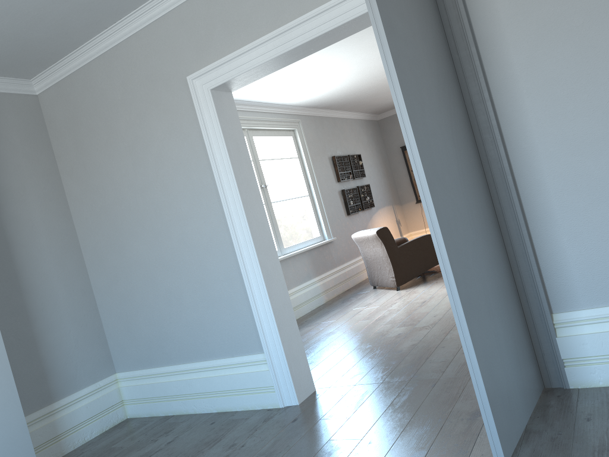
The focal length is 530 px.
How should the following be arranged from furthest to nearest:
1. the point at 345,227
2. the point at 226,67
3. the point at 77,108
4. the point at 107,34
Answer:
the point at 345,227 > the point at 77,108 > the point at 107,34 > the point at 226,67

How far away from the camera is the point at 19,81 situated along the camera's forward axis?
158 inches

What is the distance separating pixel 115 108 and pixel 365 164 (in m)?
6.09

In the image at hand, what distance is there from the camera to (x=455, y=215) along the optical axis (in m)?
2.16

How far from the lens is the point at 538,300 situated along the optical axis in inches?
99.4

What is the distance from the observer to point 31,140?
4057 millimetres

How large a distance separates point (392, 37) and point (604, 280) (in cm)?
146

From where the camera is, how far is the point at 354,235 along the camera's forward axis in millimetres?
6960

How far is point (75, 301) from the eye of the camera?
4.04m

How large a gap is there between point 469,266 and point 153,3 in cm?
261

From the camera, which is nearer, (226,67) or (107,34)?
(226,67)

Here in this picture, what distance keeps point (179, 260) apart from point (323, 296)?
361 cm

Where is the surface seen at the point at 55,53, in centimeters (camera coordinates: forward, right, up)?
(375, -177, 122)

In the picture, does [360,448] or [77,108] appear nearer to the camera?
[360,448]

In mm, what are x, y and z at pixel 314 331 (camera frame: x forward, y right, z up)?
(5390, 106, -1090)

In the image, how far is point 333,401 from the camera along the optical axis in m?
3.22

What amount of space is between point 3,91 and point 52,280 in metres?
1.46

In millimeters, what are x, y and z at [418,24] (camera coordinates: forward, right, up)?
(2310, 499, 877)

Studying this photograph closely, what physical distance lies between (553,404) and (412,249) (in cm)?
409

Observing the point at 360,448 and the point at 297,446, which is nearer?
the point at 360,448

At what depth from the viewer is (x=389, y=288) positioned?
6749 mm

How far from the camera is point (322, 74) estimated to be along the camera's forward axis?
20.6 ft

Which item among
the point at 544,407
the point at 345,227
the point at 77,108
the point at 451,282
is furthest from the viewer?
the point at 345,227
